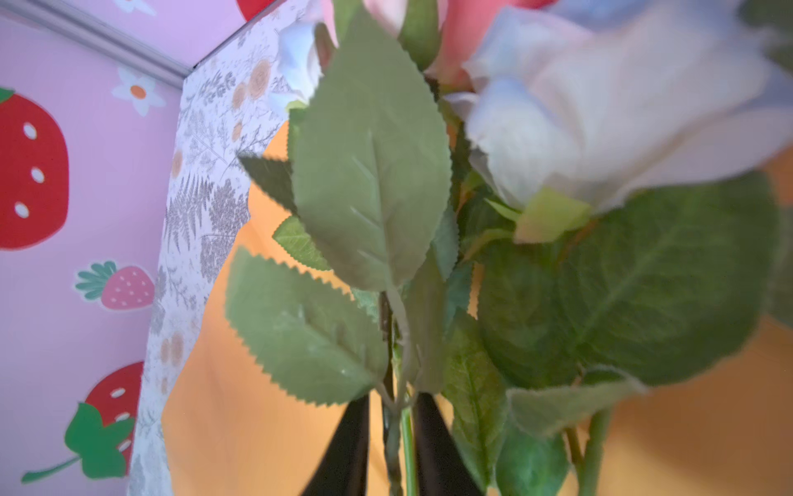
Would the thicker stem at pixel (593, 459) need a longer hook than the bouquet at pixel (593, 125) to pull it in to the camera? yes
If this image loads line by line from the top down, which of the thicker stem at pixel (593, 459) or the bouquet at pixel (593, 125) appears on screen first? the bouquet
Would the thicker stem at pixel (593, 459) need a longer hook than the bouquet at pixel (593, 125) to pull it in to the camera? yes
